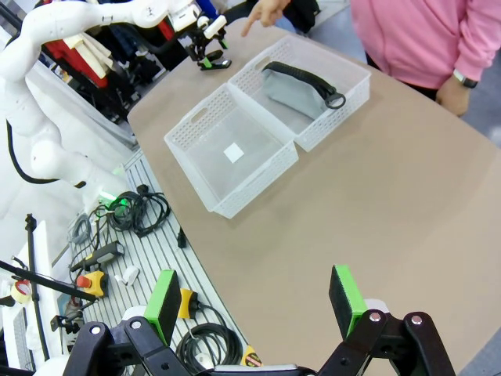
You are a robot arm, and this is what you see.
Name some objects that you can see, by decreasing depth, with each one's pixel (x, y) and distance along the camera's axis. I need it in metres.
red garment: [59, 49]; 1.583 m
tape roll: [21, 292]; 0.874 m
white plastic basket: [230, 149]; 0.674 m
white square paper: [233, 153]; 0.664 m
white plastic basket: [348, 77]; 0.575 m
black smartwatch: [466, 82]; 0.473 m

